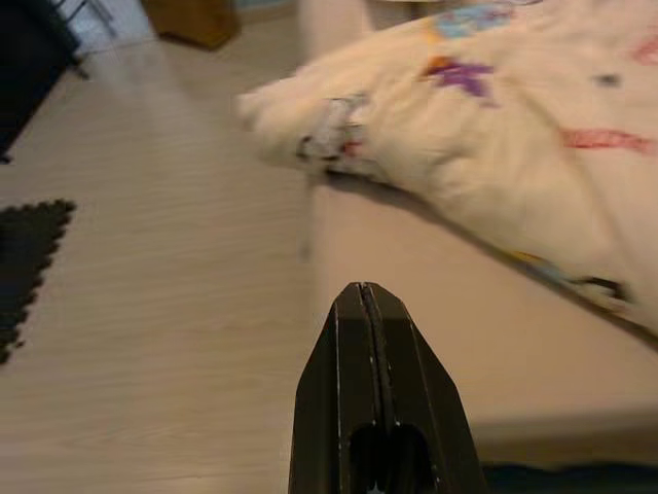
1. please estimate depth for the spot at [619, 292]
38.9 centimetres
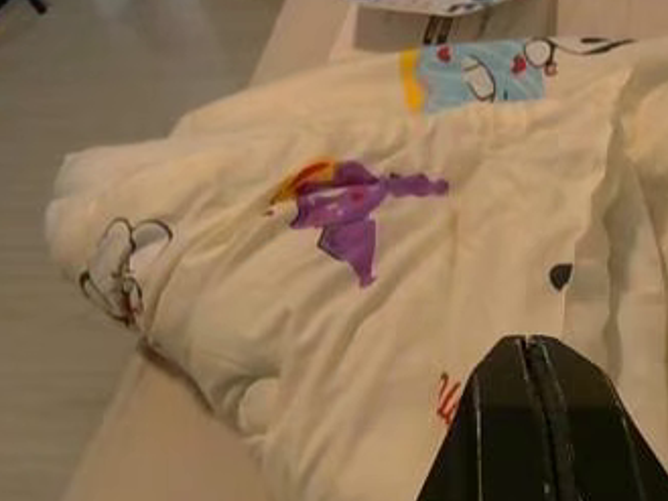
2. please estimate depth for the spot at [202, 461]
56.2 centimetres
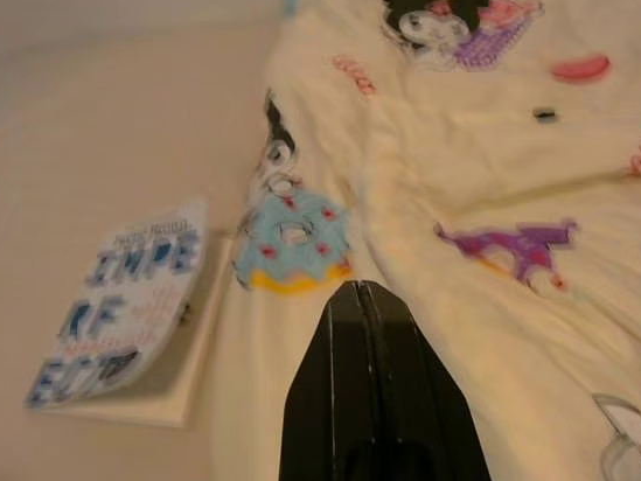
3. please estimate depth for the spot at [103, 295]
45.0 centimetres
